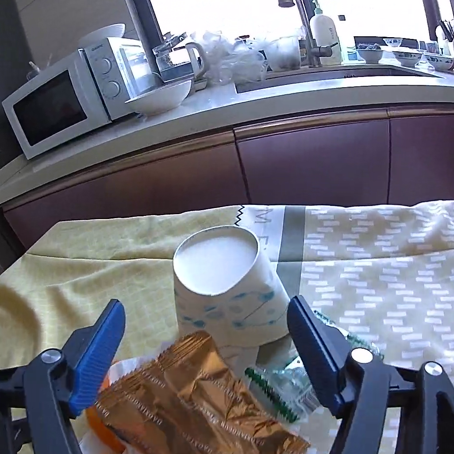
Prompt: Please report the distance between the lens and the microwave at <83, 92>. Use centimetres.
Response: Estimated at 61.9 centimeters.

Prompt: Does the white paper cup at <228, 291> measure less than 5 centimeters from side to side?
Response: no

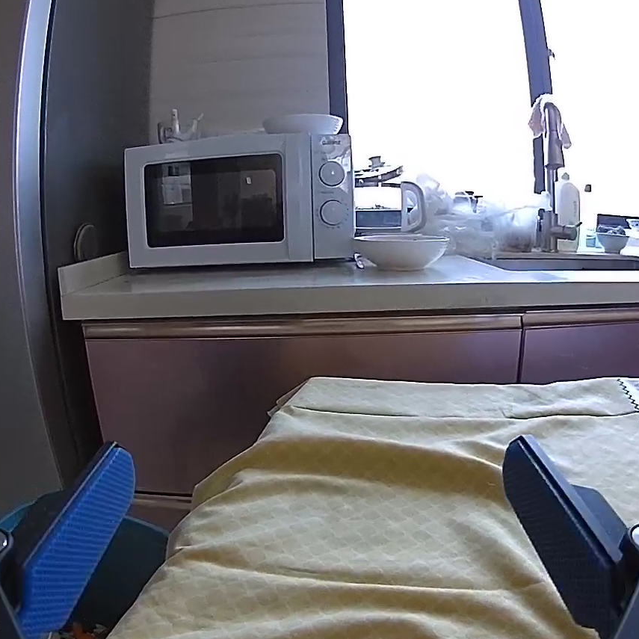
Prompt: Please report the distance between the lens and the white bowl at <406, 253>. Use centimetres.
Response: Estimated at 81.8 centimeters.

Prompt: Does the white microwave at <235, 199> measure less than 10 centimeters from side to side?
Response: no

